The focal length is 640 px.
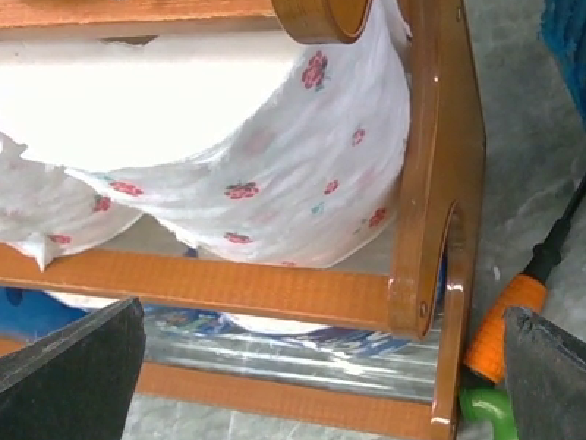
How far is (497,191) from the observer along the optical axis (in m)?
0.39

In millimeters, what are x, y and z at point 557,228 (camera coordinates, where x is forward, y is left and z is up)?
(365, -157, -5)

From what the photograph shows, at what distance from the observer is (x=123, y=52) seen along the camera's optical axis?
16.8 centimetres

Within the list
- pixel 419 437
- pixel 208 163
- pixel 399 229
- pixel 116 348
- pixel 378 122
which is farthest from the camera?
pixel 419 437

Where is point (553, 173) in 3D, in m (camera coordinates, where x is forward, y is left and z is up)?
(0.385, -0.163, 0.029)

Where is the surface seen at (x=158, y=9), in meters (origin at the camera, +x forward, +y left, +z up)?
(0.135, 0.027, 0.043)

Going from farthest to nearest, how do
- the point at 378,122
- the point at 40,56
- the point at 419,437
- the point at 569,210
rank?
1. the point at 569,210
2. the point at 419,437
3. the point at 378,122
4. the point at 40,56

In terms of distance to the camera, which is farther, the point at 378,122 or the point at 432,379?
the point at 432,379

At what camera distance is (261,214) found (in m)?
0.20

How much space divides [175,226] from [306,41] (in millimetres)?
105

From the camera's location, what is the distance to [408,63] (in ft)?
0.77

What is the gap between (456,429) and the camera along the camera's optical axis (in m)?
0.34

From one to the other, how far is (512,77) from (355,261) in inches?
9.26

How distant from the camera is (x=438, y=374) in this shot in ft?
1.10

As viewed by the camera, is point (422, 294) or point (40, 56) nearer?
point (40, 56)

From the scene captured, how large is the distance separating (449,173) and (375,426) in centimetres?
16.2

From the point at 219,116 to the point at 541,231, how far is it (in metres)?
0.28

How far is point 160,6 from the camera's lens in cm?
13.5

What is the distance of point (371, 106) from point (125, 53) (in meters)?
0.07

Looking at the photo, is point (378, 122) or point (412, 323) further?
point (412, 323)

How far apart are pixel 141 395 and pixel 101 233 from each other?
192 millimetres

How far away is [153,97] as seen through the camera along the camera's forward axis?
0.16 metres

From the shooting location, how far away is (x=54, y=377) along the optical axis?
108mm
